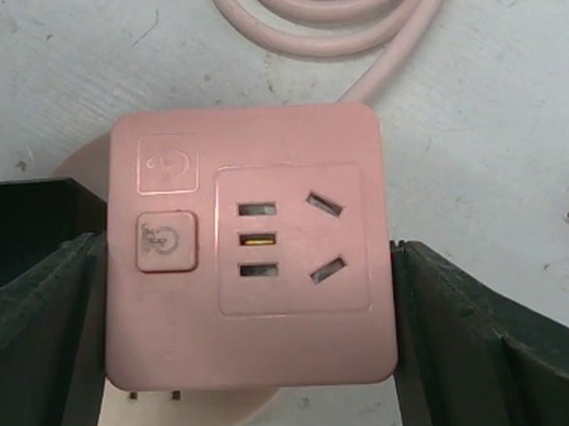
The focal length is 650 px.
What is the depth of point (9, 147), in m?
0.243
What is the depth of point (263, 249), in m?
0.134
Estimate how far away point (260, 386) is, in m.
0.129
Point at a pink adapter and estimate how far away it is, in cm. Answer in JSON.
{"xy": [251, 306], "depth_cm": 13.1}
